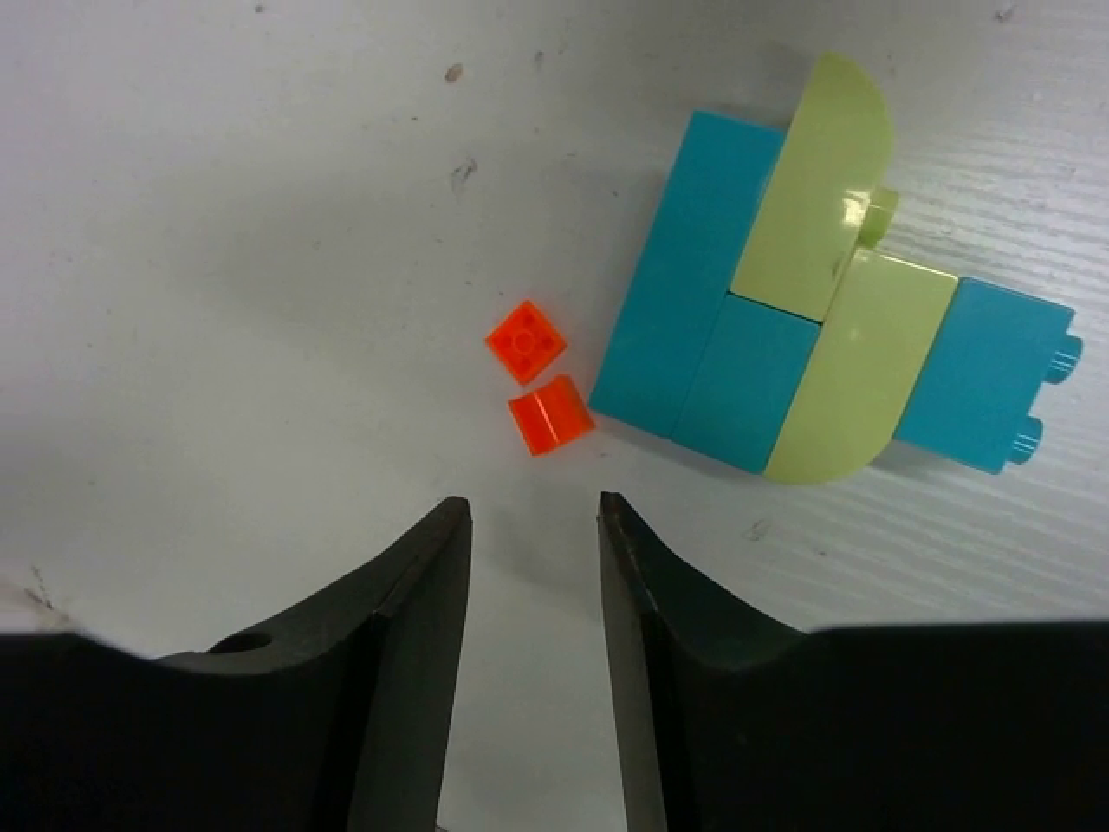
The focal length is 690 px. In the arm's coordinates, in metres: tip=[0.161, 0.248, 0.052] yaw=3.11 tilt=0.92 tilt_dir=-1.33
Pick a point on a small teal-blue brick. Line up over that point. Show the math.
Small teal-blue brick: pixel (759, 345)
Spot straight below the gripper: (578, 494)
Offset right in the image: about 0.047 m
Offset up in the image: about 0.034 m
Image right, in the arm's axes = (cos(yaw), sin(yaw)) = (cos(3.11), sin(3.11)) = (-1.000, 0.032)
Image up, in the arm's axes = (-sin(yaw), cos(yaw)) = (-0.032, -1.000)
Move = offset right * image right + offset up * image up = 0.047 * (-1.000, 0.032) + 0.034 * (-0.032, -1.000) = (-0.048, -0.032) m
New position = tip + move = (0.161, 0.248) + (-0.048, -0.032) = (0.113, 0.216) m
Length of the move = sqrt((-0.048)^2 + (-0.032)^2) = 0.058 m
Lined up before moving (within 0.02 m)? 0.058 >= 0.02, so no
